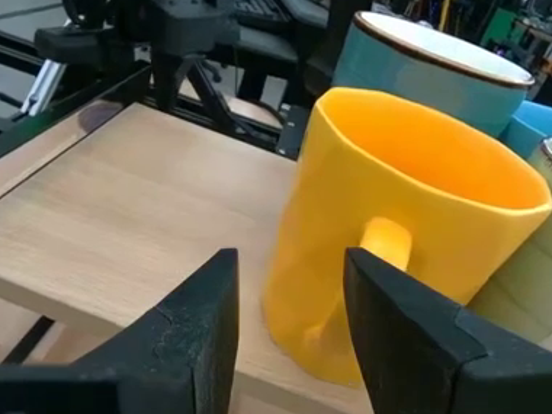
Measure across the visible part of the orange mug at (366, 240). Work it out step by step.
True span ≈ 7.5 cm
Endpoints: (282, 215), (488, 277)
Apparent span = √((488 - 282)² + (277 - 215)²) = 215 px
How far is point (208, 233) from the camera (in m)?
0.248
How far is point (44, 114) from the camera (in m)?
0.231
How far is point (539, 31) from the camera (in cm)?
450.2
